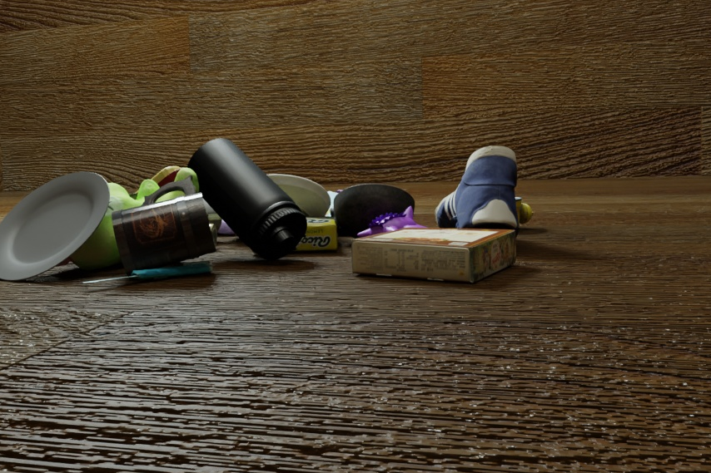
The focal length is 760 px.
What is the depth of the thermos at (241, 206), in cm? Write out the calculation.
Edge pixels: (195, 150), (294, 249)
Physical size across the line of sight: about 18.9 cm
Size in the image = sqrt((294 - 195)^2 + (249 - 150)^2) = 140 px
Depth = focal length * physical size / size in the image = 760 * 18.9 / 140 = 102.6 cm
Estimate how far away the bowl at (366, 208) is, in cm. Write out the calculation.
Edge pixels: (338, 234), (412, 197)
Physical size across the line of sight: about 12.4 cm
Size in the image = sqrt((412 - 338)^2 + (234 - 197)^2) = 83 px
Depth = focal length * physical size / size in the image = 760 * 12.4 / 83 = 113.5 cm
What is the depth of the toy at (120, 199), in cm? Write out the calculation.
Edge pixels: (77, 266), (183, 167)
Physical size across the line of sight: about 19.3 cm
Size in the image = sqrt((183 - 77)^2 + (266 - 167)^2) = 145 px
Depth = focal length * physical size / size in the image = 760 * 19.3 / 145 = 101.2 cm
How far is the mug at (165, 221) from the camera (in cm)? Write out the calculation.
Edge pixels: (115, 239), (208, 208)
Physical size across the line of sight: about 11.9 cm
Size in the image = sqrt((208 - 115)^2 + (239 - 208)^2) = 98 px
Depth = focal length * physical size / size in the image = 760 * 11.9 / 98 = 92.3 cm
